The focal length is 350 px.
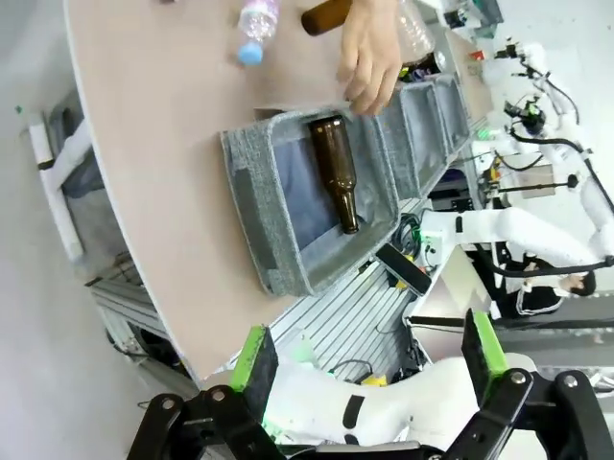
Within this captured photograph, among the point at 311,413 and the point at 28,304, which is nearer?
the point at 311,413

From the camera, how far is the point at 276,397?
1.907 ft

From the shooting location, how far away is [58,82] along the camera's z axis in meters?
0.854

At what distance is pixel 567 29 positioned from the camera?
205.9cm

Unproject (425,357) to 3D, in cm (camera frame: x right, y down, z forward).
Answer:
(36.5, 38.1, 99.3)

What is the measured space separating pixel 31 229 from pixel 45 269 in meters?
0.134

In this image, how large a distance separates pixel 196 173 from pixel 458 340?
975mm

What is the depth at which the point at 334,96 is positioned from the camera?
611mm

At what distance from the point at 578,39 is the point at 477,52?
3.968ft

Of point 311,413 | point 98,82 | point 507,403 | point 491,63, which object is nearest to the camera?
point 507,403

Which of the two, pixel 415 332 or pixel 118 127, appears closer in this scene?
pixel 118 127

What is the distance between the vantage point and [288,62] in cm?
51.7

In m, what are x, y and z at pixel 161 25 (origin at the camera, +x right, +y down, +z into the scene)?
(-0.178, -0.256, 0.345)

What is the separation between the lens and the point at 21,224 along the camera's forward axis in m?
0.807

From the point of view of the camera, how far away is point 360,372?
34.29 inches

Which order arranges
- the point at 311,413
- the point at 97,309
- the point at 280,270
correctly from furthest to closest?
1. the point at 97,309
2. the point at 311,413
3. the point at 280,270

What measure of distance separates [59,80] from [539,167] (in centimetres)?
294.0

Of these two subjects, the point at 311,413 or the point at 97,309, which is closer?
the point at 311,413

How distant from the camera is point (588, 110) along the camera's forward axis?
89.53 inches

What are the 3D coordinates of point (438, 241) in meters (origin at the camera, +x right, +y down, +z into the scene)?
(0.450, 0.020, 1.139)

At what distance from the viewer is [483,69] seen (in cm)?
232.0

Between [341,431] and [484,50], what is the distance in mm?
2982

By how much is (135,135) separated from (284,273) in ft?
0.771
